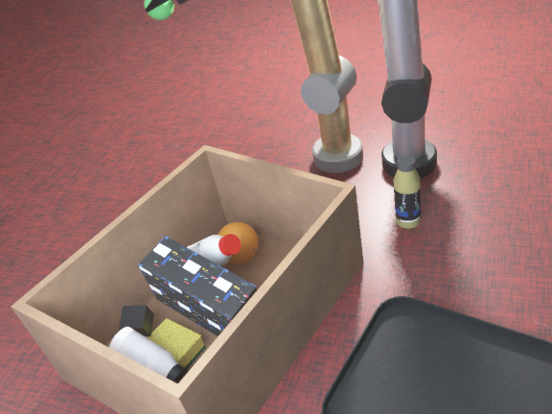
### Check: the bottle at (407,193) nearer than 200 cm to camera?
Yes

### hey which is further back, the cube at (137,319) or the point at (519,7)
point at (519,7)

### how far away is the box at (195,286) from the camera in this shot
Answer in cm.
77.6

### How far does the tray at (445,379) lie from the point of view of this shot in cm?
77.4

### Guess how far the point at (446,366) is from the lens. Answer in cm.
78.9

